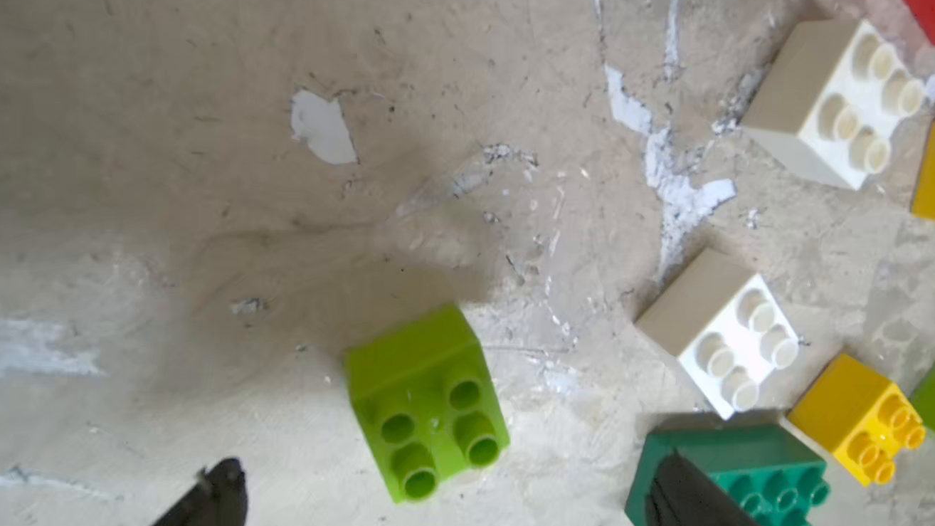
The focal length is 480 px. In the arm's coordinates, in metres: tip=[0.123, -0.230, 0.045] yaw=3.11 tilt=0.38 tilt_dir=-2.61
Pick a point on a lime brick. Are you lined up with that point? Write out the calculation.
Lime brick: at (423, 399)
Going straight down, the gripper lands at: (437, 433)
Gap right in the picture ≈ -0.003 m
Gap up in the picture ≈ 0.007 m
Picture right, in the arm's axes = (cos(yaw), sin(yaw)) = (cos(3.11), sin(3.11)) = (-1.000, 0.032)
Picture up, in the arm's axes = (-sin(yaw), cos(yaw)) = (-0.032, -1.000)
Move = gap right × picture right + gap up × picture up = -0.003 × (-1.000, 0.032) + 0.007 × (-0.032, -1.000) = (0.003, -0.007) m
Goal = tip + move = (0.123, -0.230) + (0.003, -0.007) = (0.126, -0.237) m
Length of the move = √(0.003² + (-0.007)²) = 0.008 m
Lined up (within 0.02 m)? 0.008 < 0.02, so yes
